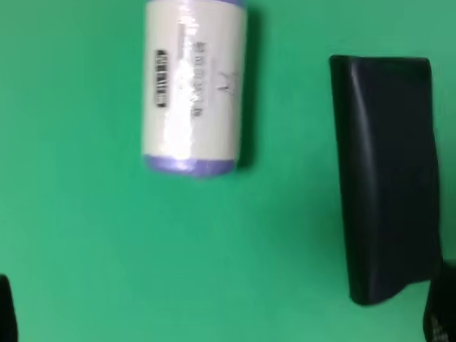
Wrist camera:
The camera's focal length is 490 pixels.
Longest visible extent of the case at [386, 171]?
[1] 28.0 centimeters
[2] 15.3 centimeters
[2]
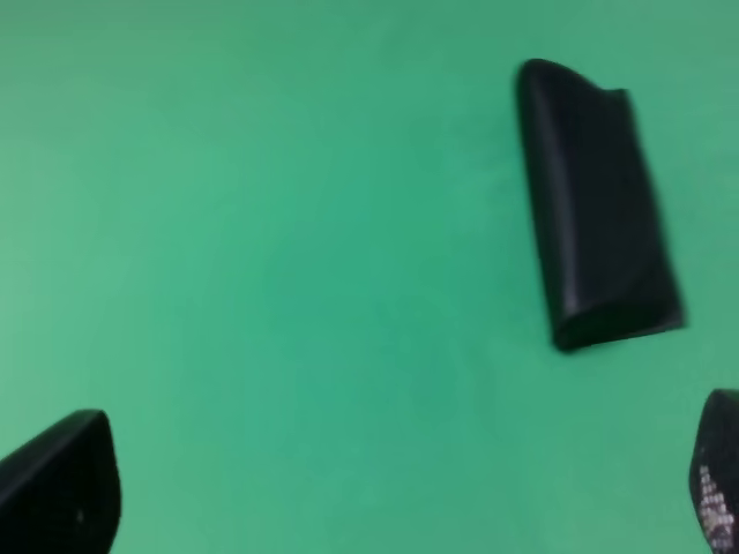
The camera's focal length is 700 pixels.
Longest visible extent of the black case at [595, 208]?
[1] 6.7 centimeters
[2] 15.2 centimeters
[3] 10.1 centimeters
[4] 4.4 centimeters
[2]
